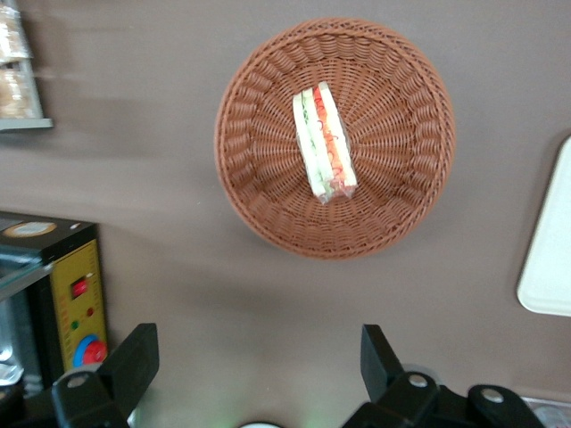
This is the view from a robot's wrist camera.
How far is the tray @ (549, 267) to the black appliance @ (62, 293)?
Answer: 69.6 centimetres.
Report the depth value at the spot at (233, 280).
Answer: 56.3 centimetres.
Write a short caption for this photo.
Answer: Wrapped sandwich in a wicker basket
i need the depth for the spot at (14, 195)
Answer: 56.4 centimetres.
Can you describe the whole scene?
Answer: A round wicker basket holding a plastic-wrapped sandwich sits on a plain grey surface. To the left is a black and yellow machine with a red button, and above it is part of a rack holding clear-wrapped items. A white object with a rounded corner is partly visible on the right, and black gripper parts show along the bottom edge.
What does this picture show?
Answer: A wrapped sandwich lies in a round brown wicker basket on a grey surface, with black gripper parts at the bottom of the view.
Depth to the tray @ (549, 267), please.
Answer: 49.2 centimetres.
